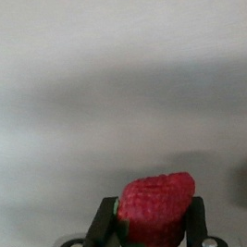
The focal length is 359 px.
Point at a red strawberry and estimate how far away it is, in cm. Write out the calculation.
Location: (156, 213)
Endpoints: (118, 204), (184, 222)
Apparent size = √((184 − 118)² + (222 − 204)²) = 68 px
Real size ≈ 2.8 cm
Distance from the camera = focal length × real size ÷ apparent size = 359 × 2.8 ÷ 68 = 14.8 cm
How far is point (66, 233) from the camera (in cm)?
27.7
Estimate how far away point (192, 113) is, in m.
0.205
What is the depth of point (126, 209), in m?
0.143
